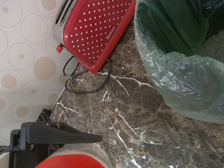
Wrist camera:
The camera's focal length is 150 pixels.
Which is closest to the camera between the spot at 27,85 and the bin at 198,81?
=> The bin at 198,81.
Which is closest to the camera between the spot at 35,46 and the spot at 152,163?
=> The spot at 152,163.
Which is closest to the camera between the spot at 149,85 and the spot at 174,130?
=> The spot at 174,130.
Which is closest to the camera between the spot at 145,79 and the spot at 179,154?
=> The spot at 179,154.
